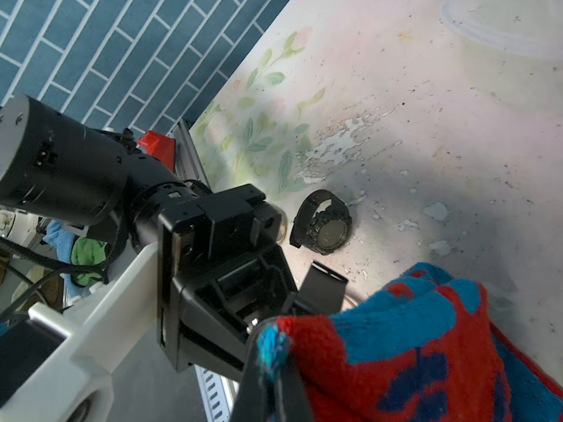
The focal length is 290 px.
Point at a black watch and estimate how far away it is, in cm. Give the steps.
Location: (321, 230)
Edges: (311, 249), (337, 197)
Size in the image = sqrt((337 - 311)**2 + (249 - 197)**2) = 58 px
True size ~ 6.6 cm
Depth = focal length * true size / size in the image = 290 * 6.6 / 58 = 33.0 cm
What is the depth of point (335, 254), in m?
0.357
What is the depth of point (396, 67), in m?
0.386
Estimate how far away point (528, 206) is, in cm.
25.9
